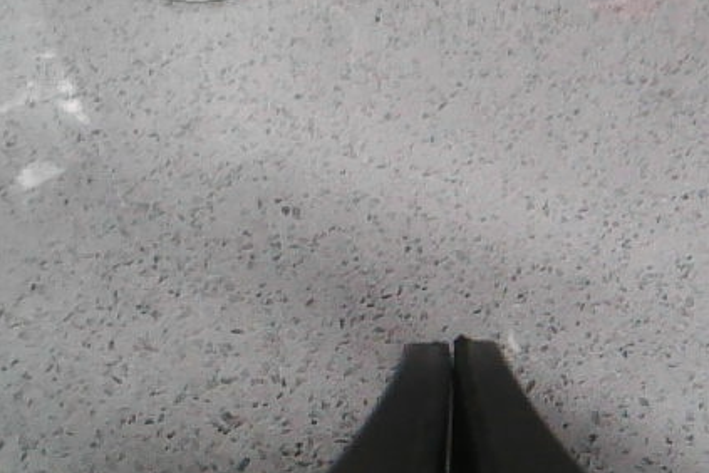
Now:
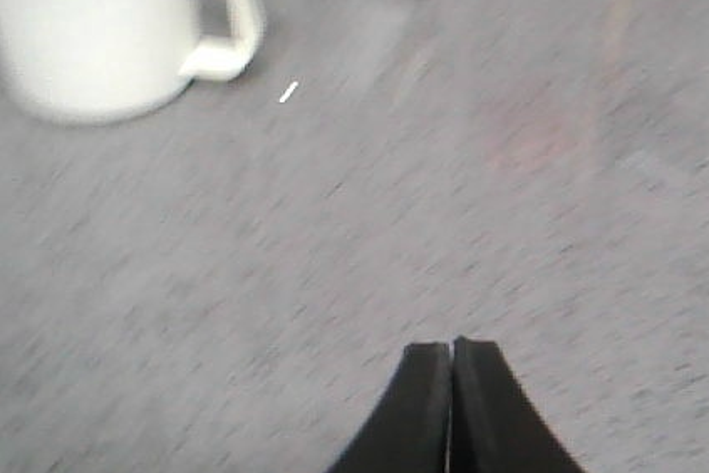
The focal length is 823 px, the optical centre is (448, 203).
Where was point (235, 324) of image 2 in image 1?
[343, 259]
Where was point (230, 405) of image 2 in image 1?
[339, 350]
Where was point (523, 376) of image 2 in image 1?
[630, 344]
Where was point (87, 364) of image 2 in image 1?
[202, 294]
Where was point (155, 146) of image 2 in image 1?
[258, 37]
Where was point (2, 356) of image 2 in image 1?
[120, 277]
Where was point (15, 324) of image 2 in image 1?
[131, 242]
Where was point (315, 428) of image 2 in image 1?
hidden
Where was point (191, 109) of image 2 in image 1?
out of view
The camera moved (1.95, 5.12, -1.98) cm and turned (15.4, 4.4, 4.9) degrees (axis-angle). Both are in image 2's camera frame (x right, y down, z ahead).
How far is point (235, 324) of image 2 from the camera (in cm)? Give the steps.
Match in image 1: (343, 259)
Lens distortion: small
Without the rotation = (343, 259) rotated by (-15.4, -4.4, -4.9) degrees = (285, 506)
Parallax in y = 506 − 324 = 182 px
Pixels from centre = 506 − 203 = 303 px
Depth = (focal length × move down − pixels from centre × move ahead) ÷ parallax = (823 × 5.12 − 303 × (-1.98)) ÷ 182 = (4213.76 − (-599.94)) ÷ 182 = 4813.7 ÷ 182 = 26.4 cm
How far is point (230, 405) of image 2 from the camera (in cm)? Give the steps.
Match in image 1: (339, 350)
Lens distortion: small
Without the rotation = (339, 350) rotated by (-15.4, -4.4, -4.9) degrees = (285, 613)
Parallax in y = 613 − 405 = 208 px
Pixels from centre = 613 − 203 = 410 px
Depth = (focal length × move down − pixels from centre × move ahead) ÷ parallax = (823 × 5.12 − 410 × (-1.98)) ÷ 208 = (4213.76 − (-811.8)) ÷ 208 = 5025.56 ÷ 208 = 24.2 cm
